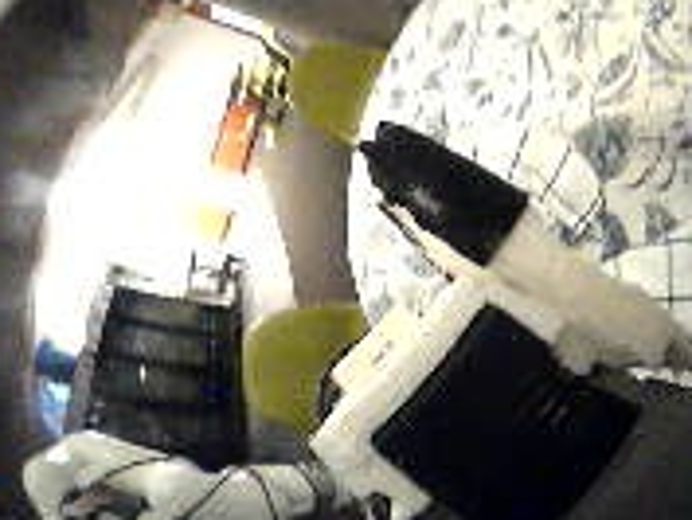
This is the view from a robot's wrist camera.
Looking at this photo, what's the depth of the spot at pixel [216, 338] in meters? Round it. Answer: 3.7
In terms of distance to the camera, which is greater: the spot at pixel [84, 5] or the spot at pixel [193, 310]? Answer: spot at pixel [193, 310]
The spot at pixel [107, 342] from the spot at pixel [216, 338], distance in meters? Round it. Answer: 1.3
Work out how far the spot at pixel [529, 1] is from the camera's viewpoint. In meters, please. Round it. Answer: 0.3
